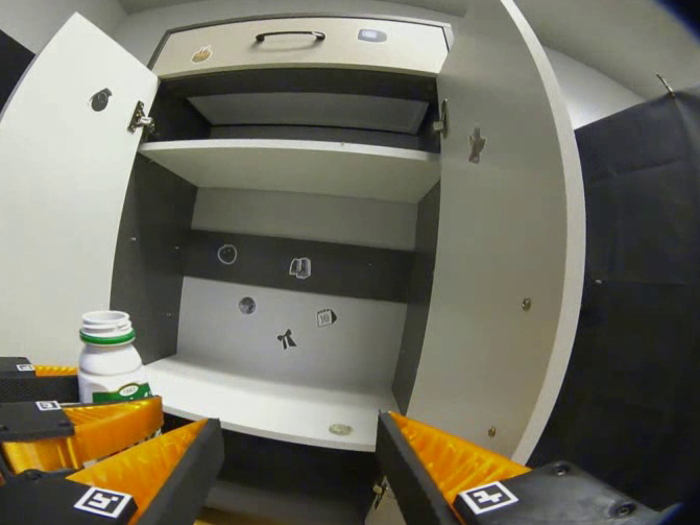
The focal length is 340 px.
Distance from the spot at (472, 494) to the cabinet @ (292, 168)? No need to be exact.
approx. 0.55 m

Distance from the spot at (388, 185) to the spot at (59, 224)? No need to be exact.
approx. 0.53 m

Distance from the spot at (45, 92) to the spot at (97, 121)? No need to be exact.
approx. 0.11 m

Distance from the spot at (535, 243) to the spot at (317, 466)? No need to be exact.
approx. 0.71 m

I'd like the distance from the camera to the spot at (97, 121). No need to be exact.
approx. 0.32 m

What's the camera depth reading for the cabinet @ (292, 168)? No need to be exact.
approx. 0.54 m

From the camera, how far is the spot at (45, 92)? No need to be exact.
approx. 0.21 m

